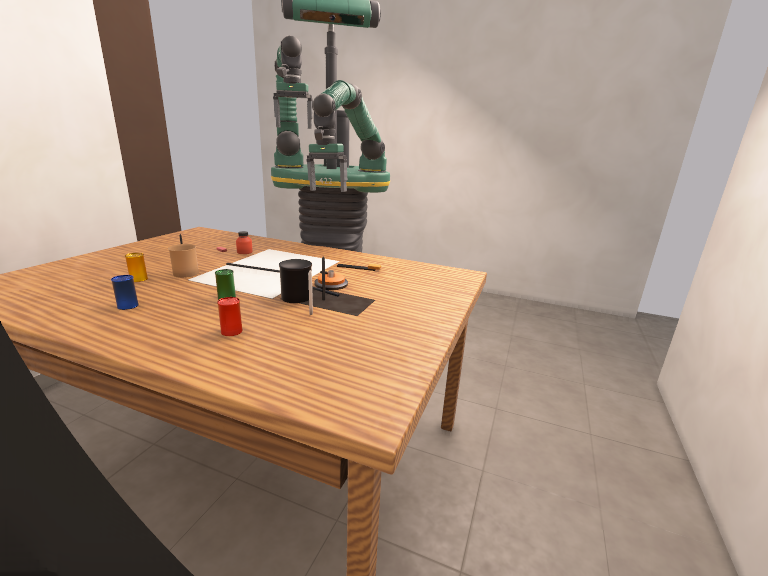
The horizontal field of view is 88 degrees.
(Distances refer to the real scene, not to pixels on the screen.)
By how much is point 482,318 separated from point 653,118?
183.1 centimetres

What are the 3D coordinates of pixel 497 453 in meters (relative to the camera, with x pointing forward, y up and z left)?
(1.764, -0.738, -0.506)

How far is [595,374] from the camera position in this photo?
94.68 inches

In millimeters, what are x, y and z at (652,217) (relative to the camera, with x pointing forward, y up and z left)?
(2944, 525, -2000)

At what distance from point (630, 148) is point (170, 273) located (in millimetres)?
3079

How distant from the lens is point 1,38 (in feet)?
5.594

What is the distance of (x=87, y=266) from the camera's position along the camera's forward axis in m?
1.486

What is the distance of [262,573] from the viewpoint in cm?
124.3

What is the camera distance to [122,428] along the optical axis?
1803mm

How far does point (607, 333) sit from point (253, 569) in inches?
107.33

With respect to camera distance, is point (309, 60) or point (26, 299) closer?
point (26, 299)

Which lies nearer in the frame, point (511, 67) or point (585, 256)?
point (511, 67)

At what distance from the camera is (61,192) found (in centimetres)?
202.0

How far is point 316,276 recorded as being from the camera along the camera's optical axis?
149.8 centimetres

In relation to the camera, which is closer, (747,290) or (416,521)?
(416,521)

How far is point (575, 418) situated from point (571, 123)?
2.148 m

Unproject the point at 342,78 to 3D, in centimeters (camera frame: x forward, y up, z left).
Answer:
(347.1, 184.0, 36.4)

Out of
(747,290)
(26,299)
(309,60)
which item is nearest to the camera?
(26,299)

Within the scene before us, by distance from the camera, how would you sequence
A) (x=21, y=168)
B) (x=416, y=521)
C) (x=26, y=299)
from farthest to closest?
(x=21, y=168), (x=416, y=521), (x=26, y=299)

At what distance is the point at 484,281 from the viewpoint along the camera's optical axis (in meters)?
1.593

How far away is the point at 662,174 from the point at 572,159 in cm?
61.1

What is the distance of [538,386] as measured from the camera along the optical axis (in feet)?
7.415

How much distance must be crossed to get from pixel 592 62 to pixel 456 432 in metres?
2.691
